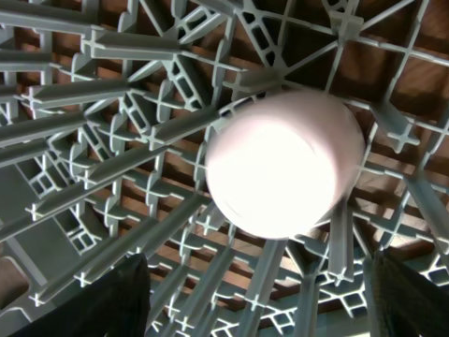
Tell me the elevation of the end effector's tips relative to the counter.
The tips are 139mm up.
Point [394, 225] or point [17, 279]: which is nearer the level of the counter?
Point [394, 225] is lower.
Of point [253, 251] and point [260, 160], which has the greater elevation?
Point [260, 160] is higher.
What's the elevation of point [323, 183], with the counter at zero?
Its height is 98mm.
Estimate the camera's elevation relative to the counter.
It's 215mm up.
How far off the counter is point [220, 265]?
It's 25mm up.
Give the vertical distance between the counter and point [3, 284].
Its height is 63mm.
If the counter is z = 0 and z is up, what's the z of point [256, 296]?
It's 84mm up.
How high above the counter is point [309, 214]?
It's 99mm up.
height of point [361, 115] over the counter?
Its height is 0mm.
